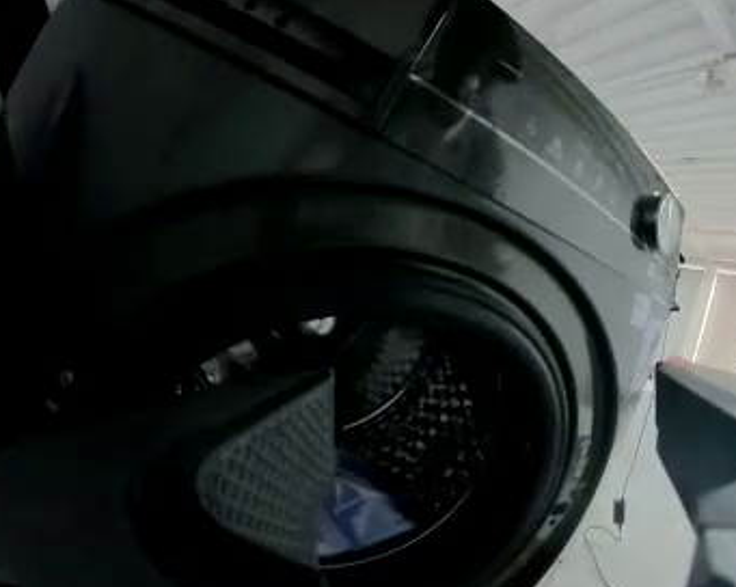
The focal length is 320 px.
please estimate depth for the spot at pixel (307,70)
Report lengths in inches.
5.7 inches
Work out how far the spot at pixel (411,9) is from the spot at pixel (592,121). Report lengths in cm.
16.6 centimetres
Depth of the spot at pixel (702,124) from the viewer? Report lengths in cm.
138.8 centimetres
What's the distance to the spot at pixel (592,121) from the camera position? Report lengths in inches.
7.4 inches
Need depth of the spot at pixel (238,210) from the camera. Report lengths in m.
0.164 metres
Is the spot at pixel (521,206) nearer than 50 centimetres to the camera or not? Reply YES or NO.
YES
